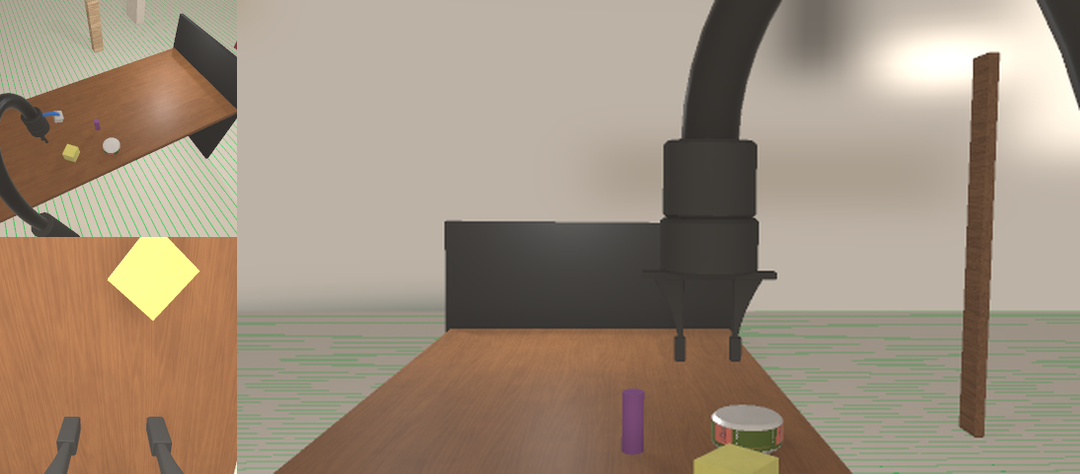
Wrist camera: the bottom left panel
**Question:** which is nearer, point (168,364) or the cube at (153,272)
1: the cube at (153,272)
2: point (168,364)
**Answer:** 1

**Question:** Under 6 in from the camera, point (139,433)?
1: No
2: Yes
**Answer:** 1

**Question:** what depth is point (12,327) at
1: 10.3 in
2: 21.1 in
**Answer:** 1

